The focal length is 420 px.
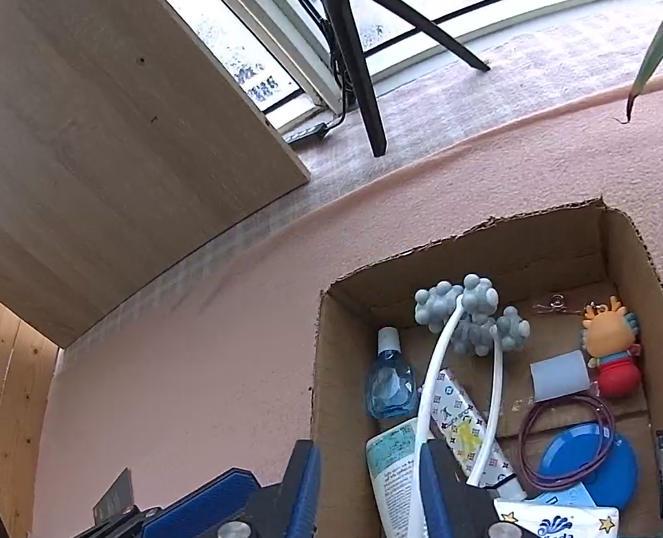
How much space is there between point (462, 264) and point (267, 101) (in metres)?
0.409

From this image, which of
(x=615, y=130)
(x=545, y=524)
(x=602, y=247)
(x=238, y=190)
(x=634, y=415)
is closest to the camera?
(x=545, y=524)

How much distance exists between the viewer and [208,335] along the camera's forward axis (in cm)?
39.3

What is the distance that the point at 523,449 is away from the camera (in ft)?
0.601

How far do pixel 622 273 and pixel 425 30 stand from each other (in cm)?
28.9

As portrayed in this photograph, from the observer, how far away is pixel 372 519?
0.665 feet

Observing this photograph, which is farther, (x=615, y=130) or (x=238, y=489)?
(x=615, y=130)

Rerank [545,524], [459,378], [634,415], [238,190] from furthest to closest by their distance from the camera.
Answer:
[238,190] > [459,378] > [634,415] > [545,524]

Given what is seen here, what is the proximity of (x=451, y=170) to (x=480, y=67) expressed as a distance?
0.148 m

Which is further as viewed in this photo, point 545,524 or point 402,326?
point 402,326

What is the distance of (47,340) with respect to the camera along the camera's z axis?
2.174 feet

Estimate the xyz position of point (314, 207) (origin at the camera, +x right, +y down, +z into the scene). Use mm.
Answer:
(-16, -58, 403)

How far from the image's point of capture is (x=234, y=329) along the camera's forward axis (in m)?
0.375

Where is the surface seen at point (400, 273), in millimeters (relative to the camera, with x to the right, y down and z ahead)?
(38, 2, 230)

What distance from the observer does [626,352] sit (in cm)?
16.4

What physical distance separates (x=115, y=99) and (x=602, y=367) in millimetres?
452

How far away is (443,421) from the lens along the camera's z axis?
0.675ft

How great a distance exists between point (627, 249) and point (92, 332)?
26.62 inches

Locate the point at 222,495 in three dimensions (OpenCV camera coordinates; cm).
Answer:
(-4.3, 8.3, 14.0)

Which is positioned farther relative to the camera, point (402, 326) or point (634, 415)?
point (402, 326)

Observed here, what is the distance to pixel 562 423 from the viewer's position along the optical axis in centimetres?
17.9

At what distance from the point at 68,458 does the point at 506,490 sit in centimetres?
56.6

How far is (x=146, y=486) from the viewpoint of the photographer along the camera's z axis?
0.344m
